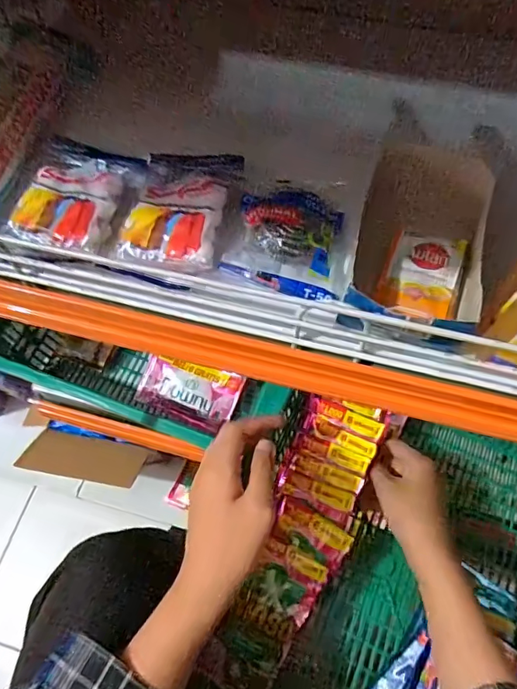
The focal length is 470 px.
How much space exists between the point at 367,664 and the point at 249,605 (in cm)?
11.9

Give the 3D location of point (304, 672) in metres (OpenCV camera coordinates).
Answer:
(0.040, 0.279, 0.397)

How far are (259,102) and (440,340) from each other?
0.960ft

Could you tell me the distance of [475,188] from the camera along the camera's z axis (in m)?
0.388

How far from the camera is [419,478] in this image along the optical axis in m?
0.409

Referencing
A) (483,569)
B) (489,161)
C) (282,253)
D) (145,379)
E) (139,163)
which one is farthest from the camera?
(145,379)

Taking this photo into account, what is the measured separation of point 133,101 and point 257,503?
34.9cm

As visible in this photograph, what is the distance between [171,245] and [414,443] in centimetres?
35.3

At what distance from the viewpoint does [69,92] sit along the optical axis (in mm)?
377

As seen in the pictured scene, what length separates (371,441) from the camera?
440mm

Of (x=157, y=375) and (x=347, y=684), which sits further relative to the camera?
(x=157, y=375)

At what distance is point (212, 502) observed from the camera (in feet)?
1.076

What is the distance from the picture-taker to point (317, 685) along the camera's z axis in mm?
393

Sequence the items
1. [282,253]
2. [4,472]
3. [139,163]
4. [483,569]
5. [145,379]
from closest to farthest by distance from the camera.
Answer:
[282,253] → [139,163] → [483,569] → [145,379] → [4,472]

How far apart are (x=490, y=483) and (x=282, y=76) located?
457 millimetres

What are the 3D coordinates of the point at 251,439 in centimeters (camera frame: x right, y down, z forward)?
(-0.5, 7.3, 36.0)

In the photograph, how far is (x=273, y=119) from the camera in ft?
1.423

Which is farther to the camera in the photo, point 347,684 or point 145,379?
point 145,379

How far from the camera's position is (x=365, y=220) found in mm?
420

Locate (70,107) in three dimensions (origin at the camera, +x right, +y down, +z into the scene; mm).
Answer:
(-153, -192, 378)

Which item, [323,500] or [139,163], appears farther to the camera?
[323,500]

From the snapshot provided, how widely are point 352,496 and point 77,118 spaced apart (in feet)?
1.308

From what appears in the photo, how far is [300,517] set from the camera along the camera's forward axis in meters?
0.414
